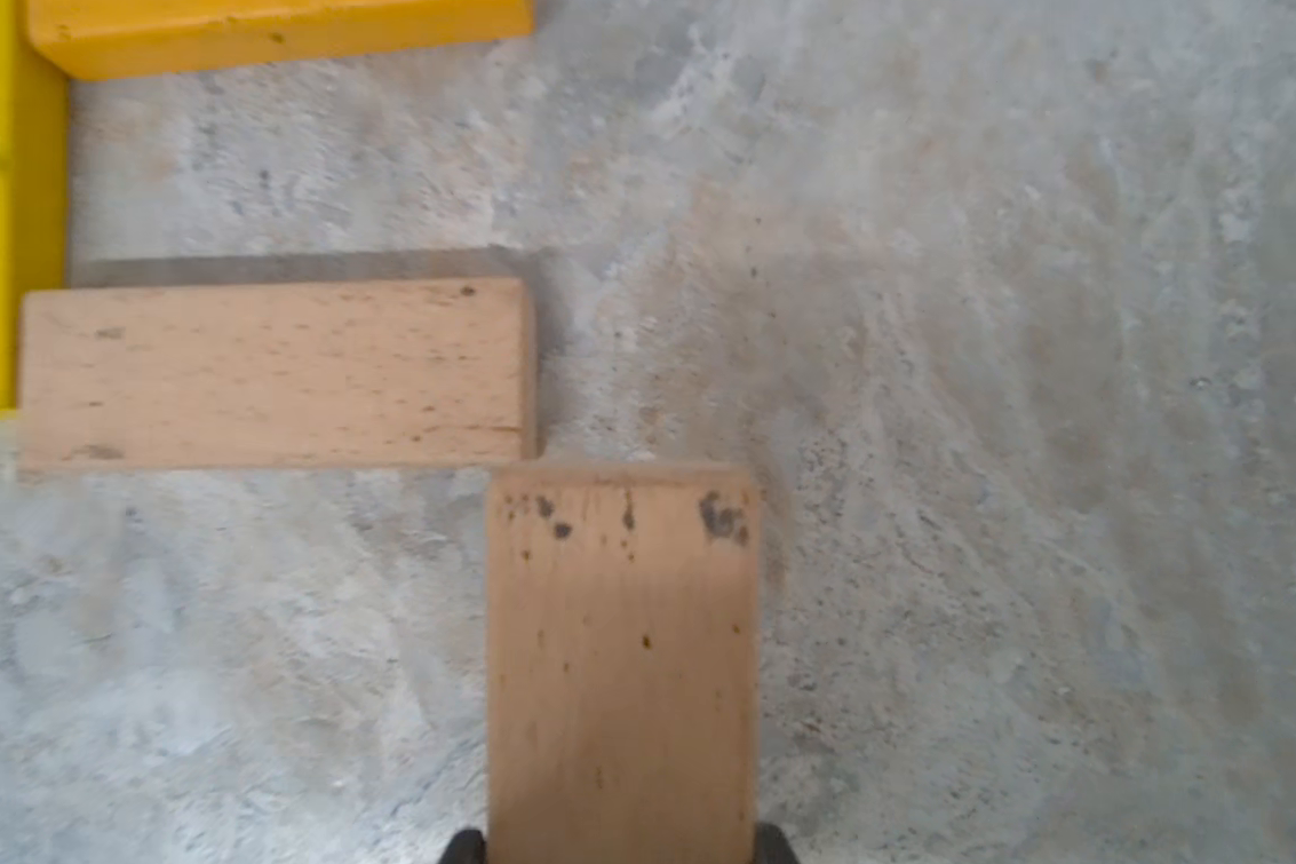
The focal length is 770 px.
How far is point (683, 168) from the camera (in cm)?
14.8
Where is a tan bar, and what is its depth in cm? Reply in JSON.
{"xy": [278, 371], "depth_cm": 13.4}
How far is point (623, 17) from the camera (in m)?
0.151
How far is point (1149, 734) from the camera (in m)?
0.137
